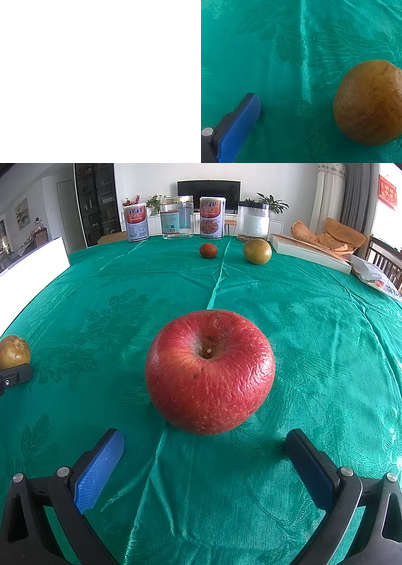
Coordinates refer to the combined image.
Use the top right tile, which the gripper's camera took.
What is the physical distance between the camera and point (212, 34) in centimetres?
16.4

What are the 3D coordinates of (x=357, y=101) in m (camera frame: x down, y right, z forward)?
(0.010, 0.025, 0.076)

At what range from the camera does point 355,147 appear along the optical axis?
0.10 meters

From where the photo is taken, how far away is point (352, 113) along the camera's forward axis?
7.7 cm

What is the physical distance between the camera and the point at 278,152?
107 mm

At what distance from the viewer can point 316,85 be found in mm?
123

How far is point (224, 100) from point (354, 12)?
143 mm

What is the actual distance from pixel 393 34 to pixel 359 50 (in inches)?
1.49

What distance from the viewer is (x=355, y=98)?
76 millimetres

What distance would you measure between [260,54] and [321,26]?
59 millimetres

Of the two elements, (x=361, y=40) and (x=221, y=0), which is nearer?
(x=361, y=40)

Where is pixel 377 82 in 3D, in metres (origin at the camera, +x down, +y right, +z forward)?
(0.001, 0.035, 0.073)

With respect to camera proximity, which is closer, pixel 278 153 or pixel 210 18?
pixel 278 153

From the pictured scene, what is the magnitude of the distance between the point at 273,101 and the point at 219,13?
136mm

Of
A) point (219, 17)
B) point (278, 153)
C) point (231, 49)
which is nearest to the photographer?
point (278, 153)

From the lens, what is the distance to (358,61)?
12.6cm

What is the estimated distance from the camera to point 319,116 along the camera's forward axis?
113 millimetres
